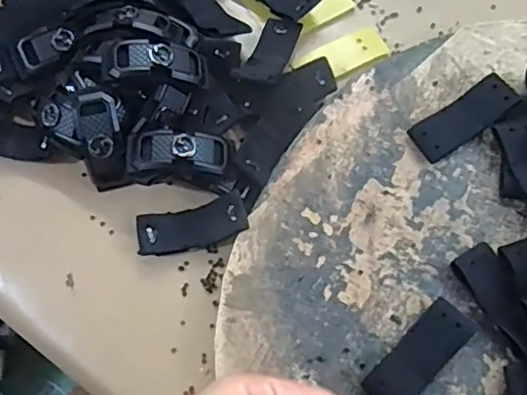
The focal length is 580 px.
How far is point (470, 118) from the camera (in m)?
0.35
